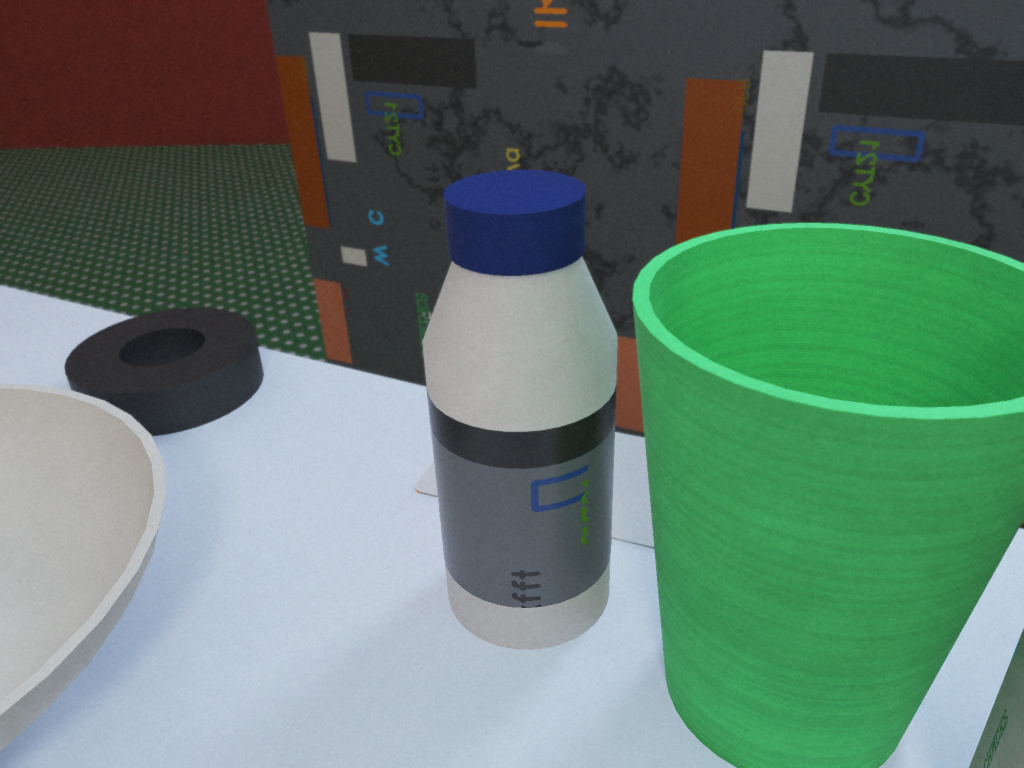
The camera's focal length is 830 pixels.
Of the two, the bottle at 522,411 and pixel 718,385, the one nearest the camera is pixel 718,385.
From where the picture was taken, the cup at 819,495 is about five inches away.
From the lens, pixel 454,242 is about seven inches away.
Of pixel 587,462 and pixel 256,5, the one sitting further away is pixel 256,5.
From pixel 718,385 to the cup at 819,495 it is one inch.
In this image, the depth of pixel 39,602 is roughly nine inches.
